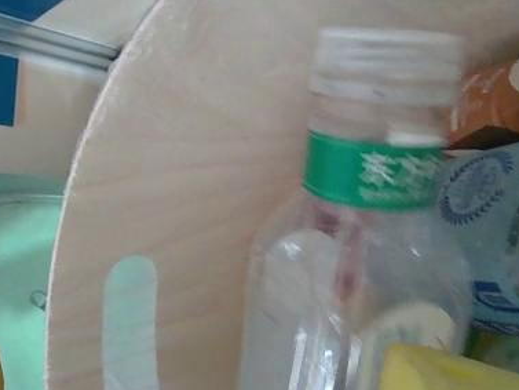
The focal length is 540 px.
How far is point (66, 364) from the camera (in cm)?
23.1
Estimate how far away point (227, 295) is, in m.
0.283
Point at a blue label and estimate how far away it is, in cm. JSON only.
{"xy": [475, 186], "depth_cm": 17.2}
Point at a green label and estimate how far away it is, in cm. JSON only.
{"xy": [361, 174], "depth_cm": 14.5}
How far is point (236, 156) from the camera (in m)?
0.255
